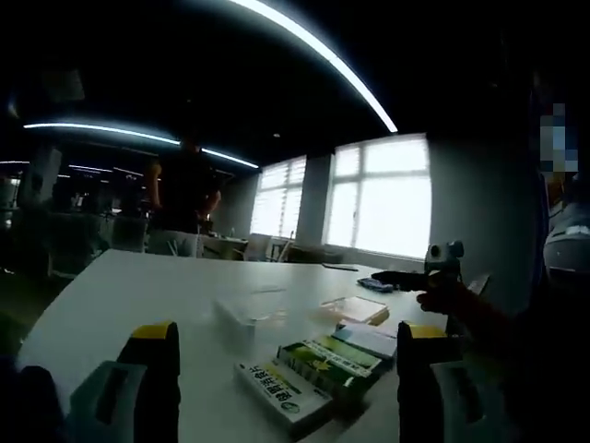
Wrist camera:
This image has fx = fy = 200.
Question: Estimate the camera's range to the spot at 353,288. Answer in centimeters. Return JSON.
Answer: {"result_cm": 88.7}

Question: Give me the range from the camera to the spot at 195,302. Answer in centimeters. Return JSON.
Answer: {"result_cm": 44.4}

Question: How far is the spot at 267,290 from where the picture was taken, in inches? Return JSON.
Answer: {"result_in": 27.2}

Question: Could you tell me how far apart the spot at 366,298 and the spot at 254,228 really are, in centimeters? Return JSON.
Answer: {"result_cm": 401.7}

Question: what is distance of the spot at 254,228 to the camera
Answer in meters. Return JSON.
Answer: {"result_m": 4.535}

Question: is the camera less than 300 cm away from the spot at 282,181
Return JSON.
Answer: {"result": false}

